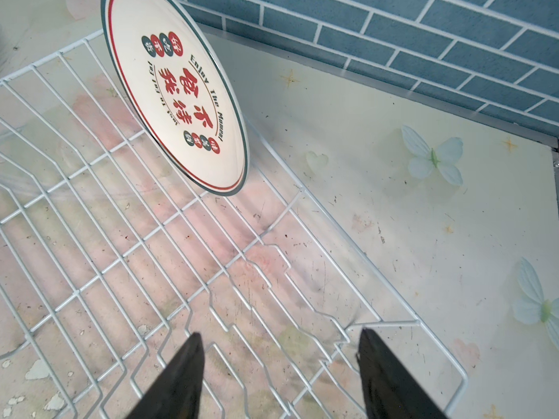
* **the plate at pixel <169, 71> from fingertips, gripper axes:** Left by 0.10 metres, up by 0.07 metres and forward by 0.22 metres
